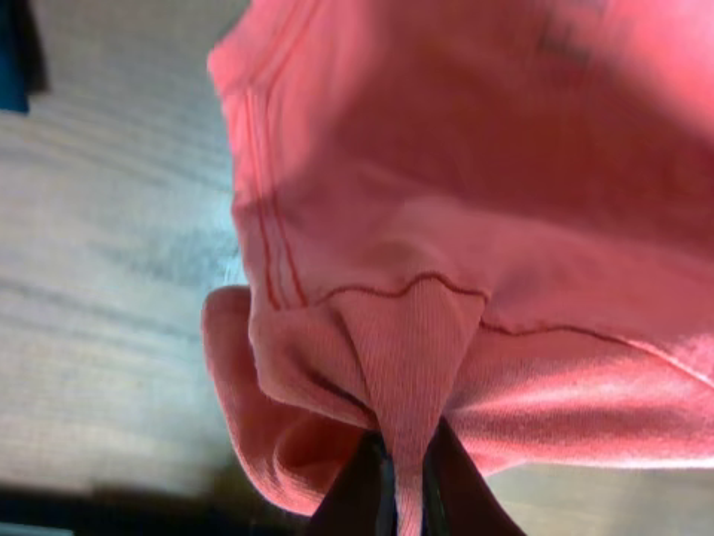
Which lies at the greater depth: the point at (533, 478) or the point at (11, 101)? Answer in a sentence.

The point at (533, 478) is farther.

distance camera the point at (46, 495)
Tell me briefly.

0.301 meters from the camera.

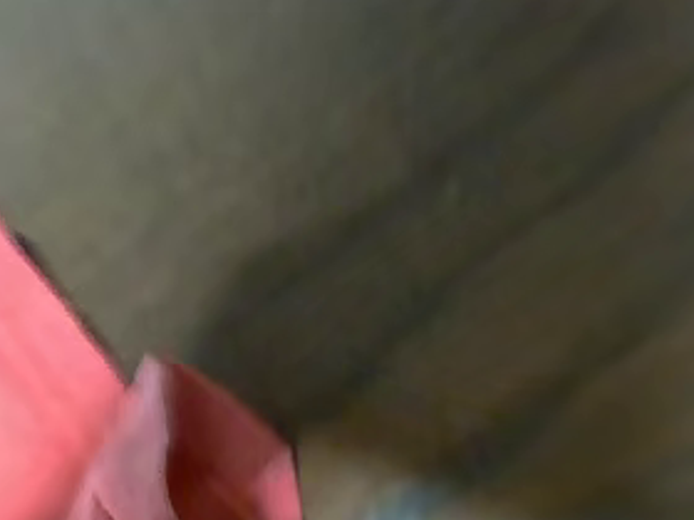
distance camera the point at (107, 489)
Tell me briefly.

0.152 meters from the camera.

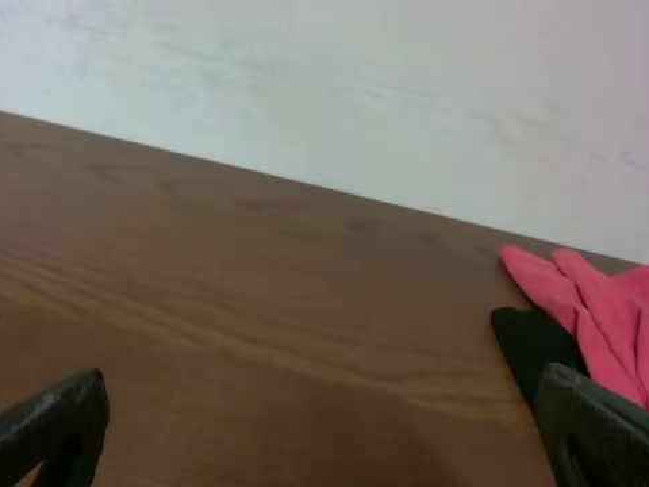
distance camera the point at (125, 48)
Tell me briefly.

0.561 meters from the camera.

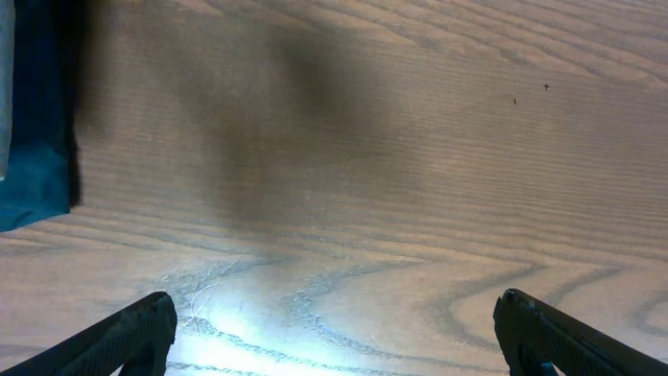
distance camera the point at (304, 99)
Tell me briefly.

0.267 meters from the camera.

